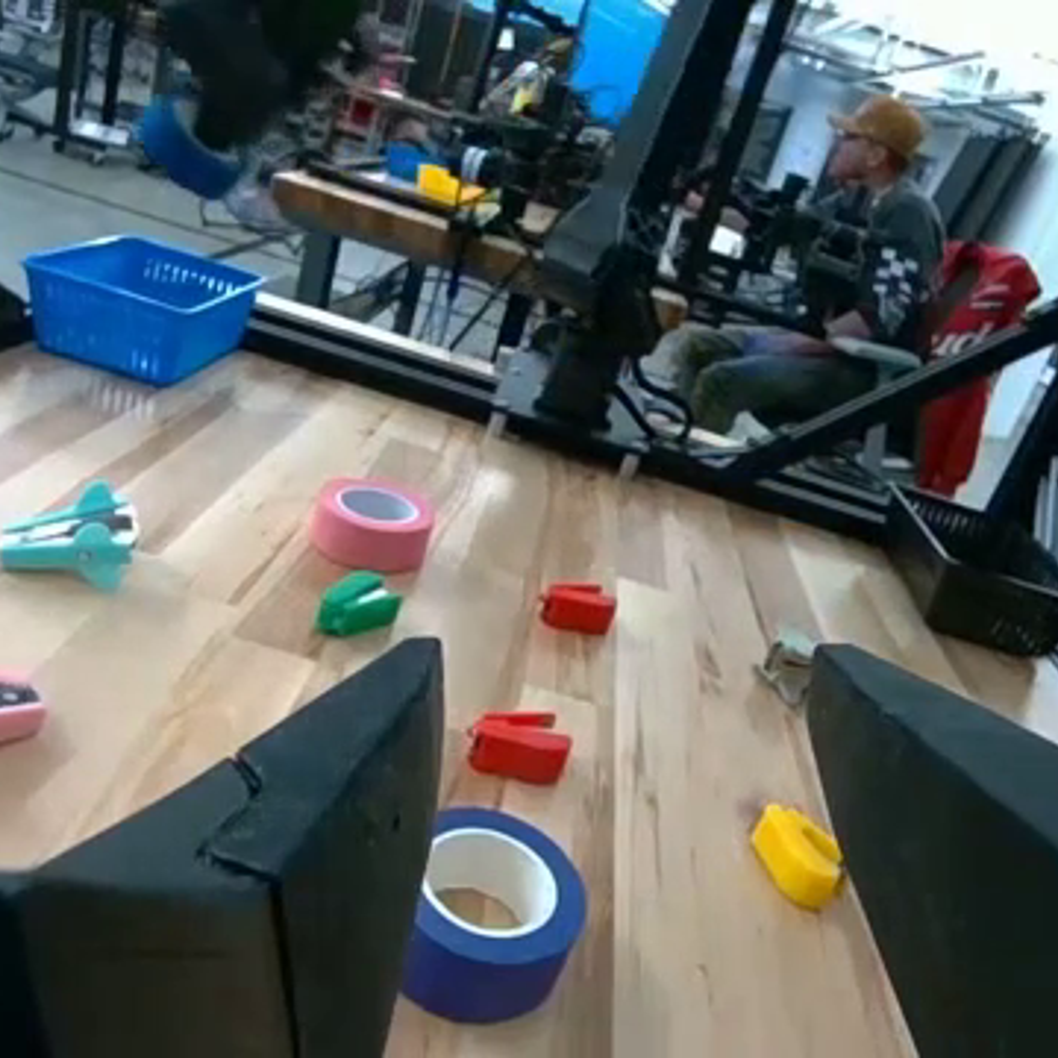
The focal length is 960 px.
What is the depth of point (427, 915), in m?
0.28
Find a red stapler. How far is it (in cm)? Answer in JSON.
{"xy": [521, 750], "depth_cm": 38.6}
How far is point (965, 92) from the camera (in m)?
3.86
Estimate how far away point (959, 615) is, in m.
0.67
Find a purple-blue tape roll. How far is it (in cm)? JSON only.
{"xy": [480, 971], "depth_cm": 27.3}
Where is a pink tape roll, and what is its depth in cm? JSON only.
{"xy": [371, 527], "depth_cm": 49.6}
